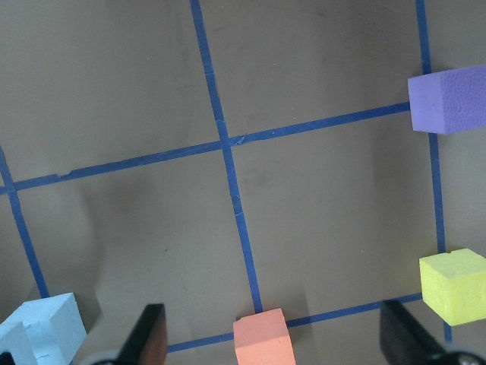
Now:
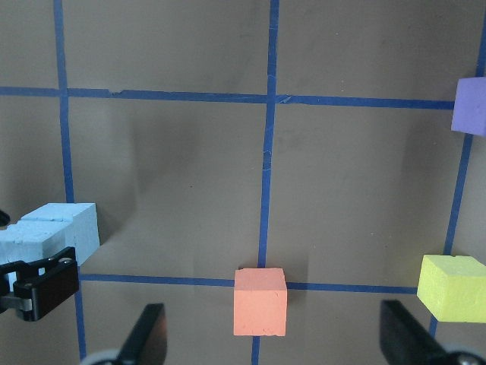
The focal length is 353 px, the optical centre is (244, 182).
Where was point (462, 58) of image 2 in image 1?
[405, 57]
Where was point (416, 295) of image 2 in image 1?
[422, 300]
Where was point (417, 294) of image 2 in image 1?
[423, 299]
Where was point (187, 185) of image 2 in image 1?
[162, 249]
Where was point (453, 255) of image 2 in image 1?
[449, 251]
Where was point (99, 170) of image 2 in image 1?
[67, 257]
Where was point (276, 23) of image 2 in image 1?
[211, 68]
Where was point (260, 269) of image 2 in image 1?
[258, 315]
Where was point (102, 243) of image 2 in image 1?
[88, 331]
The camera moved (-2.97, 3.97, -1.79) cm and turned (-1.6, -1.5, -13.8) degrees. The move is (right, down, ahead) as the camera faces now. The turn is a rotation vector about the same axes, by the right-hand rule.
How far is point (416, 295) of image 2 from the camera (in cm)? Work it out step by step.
Same point in image 1: (422, 300)
Lens distortion: small
With the camera's turn undone = (422, 300) rotated by (1.6, 1.5, 13.8) degrees = (399, 331)
Disparity in y = 331 - 295 = 36 px
Pixels from centre = 331 - 182 = 149 px
Depth = (focal length * move down - pixels from centre * move ahead) / disparity = (353 * 3.97 - 149 * (-1.79)) / 36 = (1401.41 - (-266.71)) / 36 = 1668.12 / 36 = 46.3 cm
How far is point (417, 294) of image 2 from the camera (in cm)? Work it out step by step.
Same point in image 1: (423, 299)
Lens distortion: small
With the camera's turn undone = (423, 299) rotated by (1.6, 1.5, 13.8) degrees = (401, 330)
Disparity in y = 330 - 294 = 36 px
Pixels from centre = 330 - 182 = 148 px
Depth = (focal length * move down - pixels from centre * move ahead) / disparity = (353 * 3.97 - 148 * (-1.79)) / 36 = (1401.41 - (-264.92)) / 36 = 1666.33 / 36 = 46.3 cm
